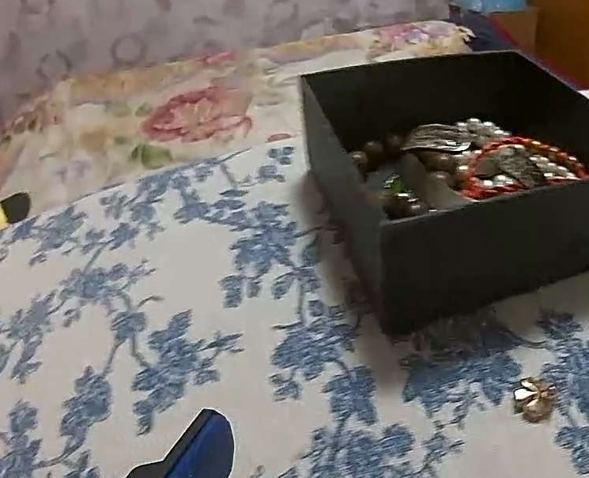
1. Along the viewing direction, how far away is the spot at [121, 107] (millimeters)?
1157
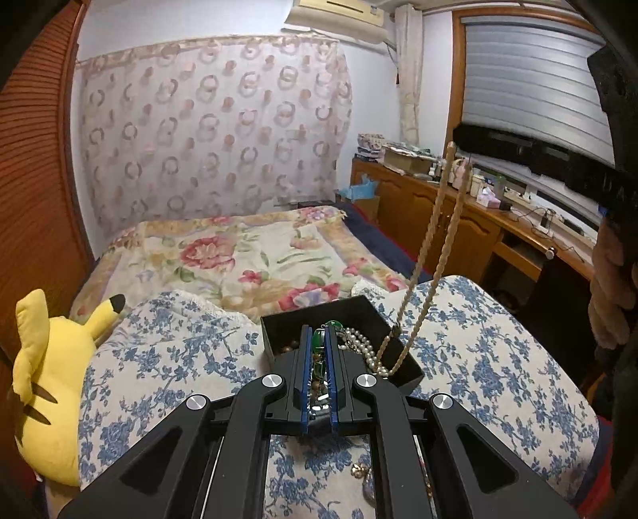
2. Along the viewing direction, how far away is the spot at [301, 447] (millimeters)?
190
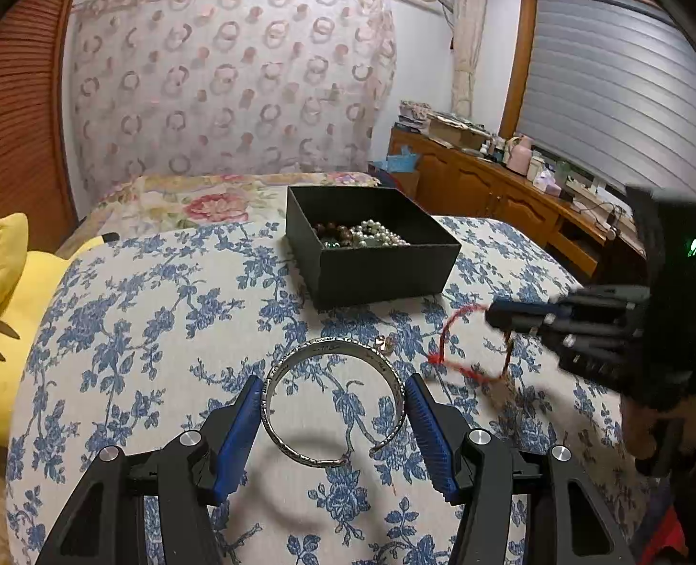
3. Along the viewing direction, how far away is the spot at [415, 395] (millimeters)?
103
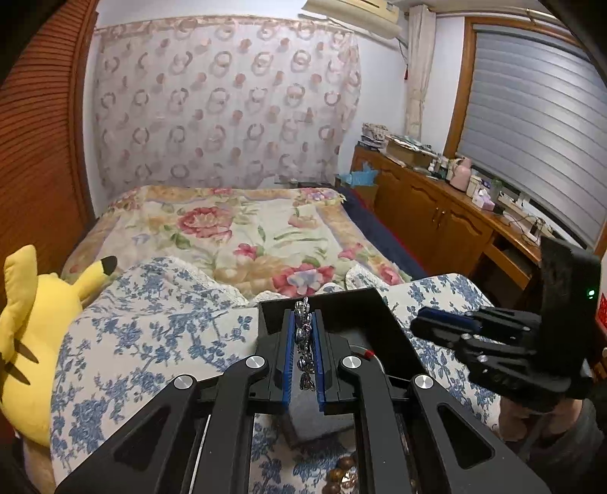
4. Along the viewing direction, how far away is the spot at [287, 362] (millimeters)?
81
